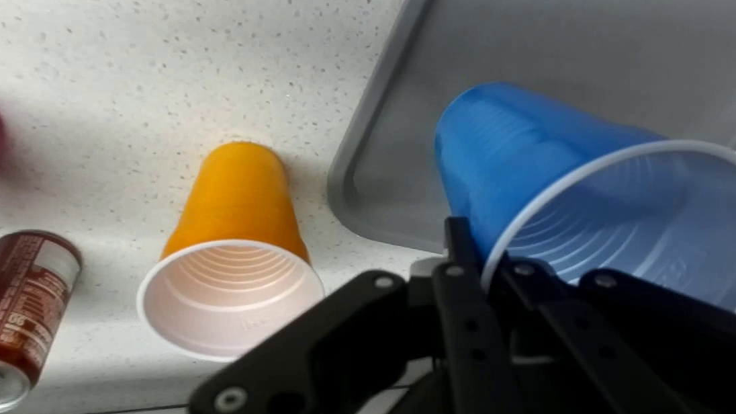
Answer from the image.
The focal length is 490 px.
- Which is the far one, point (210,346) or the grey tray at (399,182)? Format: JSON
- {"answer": "grey tray at (399,182)"}
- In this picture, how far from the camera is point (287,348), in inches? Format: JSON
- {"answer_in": 3.9}
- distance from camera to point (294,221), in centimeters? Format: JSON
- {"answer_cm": 28.2}
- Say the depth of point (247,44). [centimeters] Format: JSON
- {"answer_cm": 29.0}
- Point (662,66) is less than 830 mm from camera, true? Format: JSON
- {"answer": true}
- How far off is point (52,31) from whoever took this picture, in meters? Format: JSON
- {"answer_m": 0.268}
